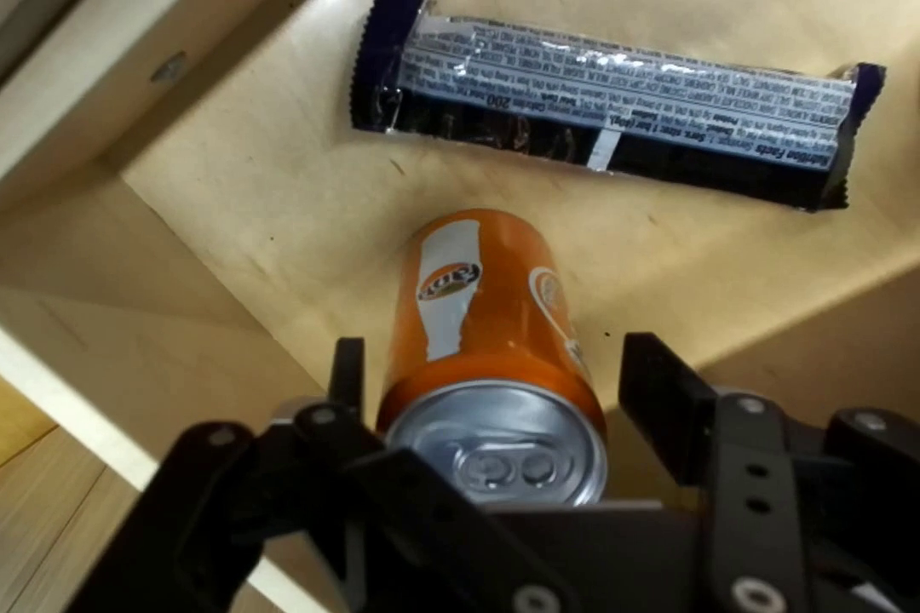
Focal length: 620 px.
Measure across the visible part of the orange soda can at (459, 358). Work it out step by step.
Physical size ~ 4.6 cm
Endpoints: (390, 358), (580, 358)
Size in the image = 580 - 390 = 190 px
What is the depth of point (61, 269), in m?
0.185
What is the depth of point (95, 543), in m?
0.552
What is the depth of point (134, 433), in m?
0.178
